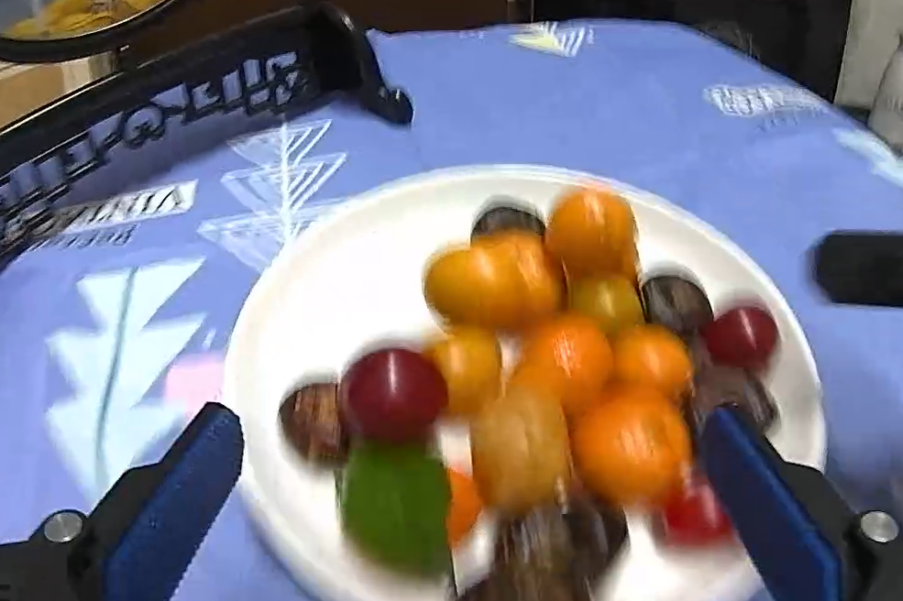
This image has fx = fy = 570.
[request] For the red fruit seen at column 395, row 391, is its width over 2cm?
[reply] Yes
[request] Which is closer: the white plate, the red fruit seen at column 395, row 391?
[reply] The red fruit
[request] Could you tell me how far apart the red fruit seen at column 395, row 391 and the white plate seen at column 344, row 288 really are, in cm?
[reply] 10.7cm
